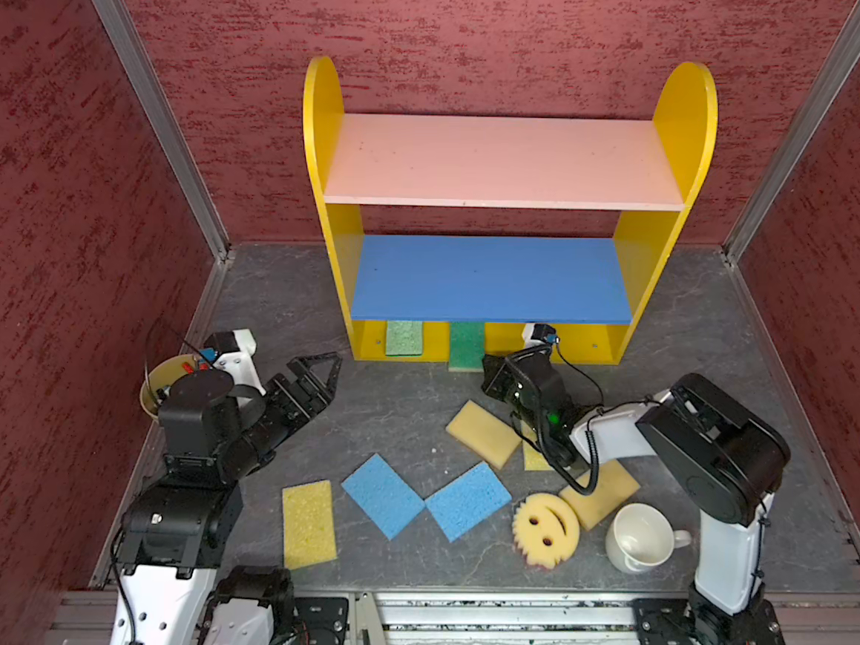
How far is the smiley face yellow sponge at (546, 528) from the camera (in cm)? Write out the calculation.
Opposite edges: (511, 528), (581, 528)
Real span ≈ 10.6 cm
Span in pixels = 581 − 511 = 70 px
Focal length ≈ 540 px
Depth = focal length × real span / span in pixels = 540 × 10.6 / 70 = 81.8 cm
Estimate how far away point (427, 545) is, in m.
0.828
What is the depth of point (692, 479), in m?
0.540
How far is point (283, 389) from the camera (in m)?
0.594
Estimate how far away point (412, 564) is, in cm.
80.8
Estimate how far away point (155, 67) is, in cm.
95.2
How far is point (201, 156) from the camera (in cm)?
109.3
